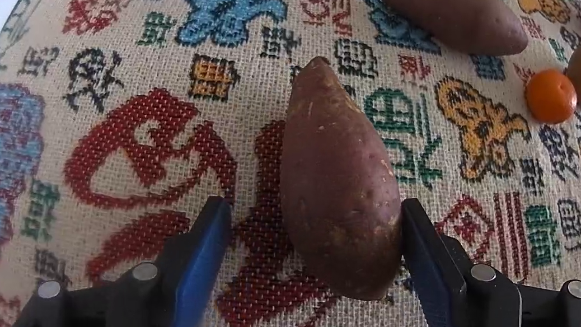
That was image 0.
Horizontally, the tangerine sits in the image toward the right.
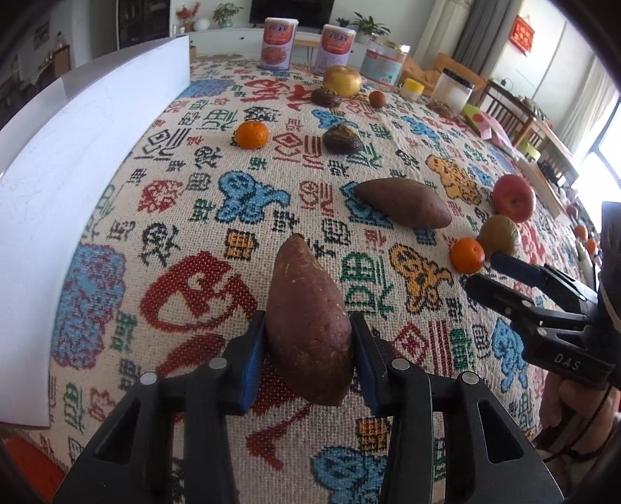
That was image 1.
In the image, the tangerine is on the right.
